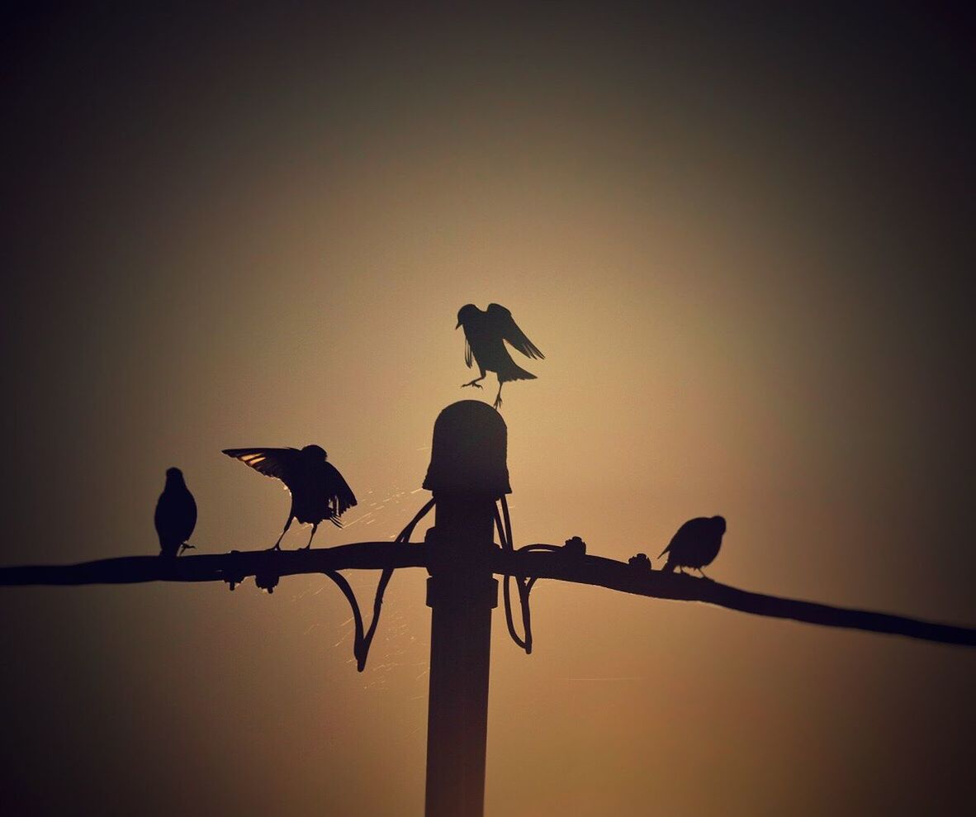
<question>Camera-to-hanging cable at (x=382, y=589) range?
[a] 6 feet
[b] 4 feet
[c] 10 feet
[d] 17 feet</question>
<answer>a</answer>
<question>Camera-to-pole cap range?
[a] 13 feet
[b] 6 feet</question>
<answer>b</answer>
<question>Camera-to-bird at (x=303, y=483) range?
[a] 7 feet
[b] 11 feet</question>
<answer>a</answer>
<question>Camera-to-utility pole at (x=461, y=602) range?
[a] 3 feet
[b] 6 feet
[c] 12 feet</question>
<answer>b</answer>
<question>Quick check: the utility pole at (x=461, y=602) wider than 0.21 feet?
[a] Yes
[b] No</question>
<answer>a</answer>
